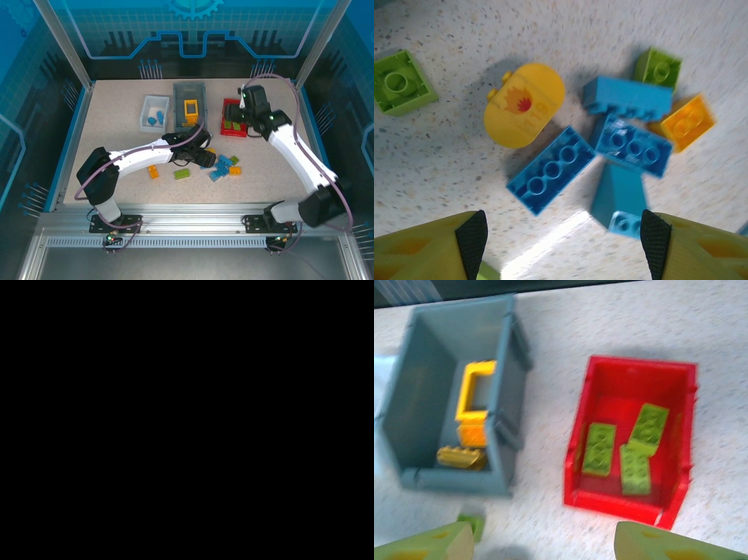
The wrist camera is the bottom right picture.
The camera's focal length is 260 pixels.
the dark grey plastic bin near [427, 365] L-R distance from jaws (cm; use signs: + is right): -16.8
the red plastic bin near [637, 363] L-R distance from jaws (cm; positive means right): 11.0
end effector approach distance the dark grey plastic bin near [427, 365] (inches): 12.4
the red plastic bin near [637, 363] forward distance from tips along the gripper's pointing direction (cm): 23.5
